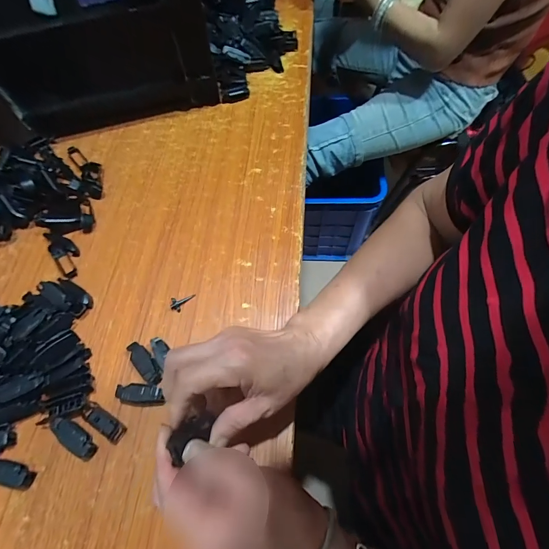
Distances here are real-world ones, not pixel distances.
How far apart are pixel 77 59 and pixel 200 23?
0.579 feet

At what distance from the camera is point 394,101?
0.679m

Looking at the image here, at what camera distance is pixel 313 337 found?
0.965 ft

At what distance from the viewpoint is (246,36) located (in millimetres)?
561

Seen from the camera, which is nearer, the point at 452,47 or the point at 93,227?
the point at 93,227

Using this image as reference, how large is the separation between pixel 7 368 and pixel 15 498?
121 mm

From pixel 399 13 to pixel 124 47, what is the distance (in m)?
0.485

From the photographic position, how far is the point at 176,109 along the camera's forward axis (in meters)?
0.541

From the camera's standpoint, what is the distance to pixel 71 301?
0.379 metres

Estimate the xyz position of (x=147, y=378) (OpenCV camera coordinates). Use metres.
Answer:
(-0.134, 0.110, 0.342)

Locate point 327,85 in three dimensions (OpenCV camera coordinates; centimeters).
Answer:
(15.2, -54.6, 93.8)

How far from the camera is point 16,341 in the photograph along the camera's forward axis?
0.344 m

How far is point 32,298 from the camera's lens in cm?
37.4

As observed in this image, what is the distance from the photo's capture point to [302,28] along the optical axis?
2.042ft

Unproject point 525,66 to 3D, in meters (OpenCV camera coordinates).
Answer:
(0.589, -0.489, 0.762)

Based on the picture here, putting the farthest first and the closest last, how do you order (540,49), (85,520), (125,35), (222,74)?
(540,49) → (222,74) → (125,35) → (85,520)

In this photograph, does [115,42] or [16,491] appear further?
[115,42]

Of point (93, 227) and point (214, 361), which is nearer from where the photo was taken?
point (214, 361)

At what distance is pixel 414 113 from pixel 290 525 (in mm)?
739

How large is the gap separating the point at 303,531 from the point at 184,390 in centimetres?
12.8

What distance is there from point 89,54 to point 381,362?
0.553 meters

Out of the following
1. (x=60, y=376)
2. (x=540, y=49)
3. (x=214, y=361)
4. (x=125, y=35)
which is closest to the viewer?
(x=214, y=361)

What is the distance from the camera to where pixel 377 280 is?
329 mm
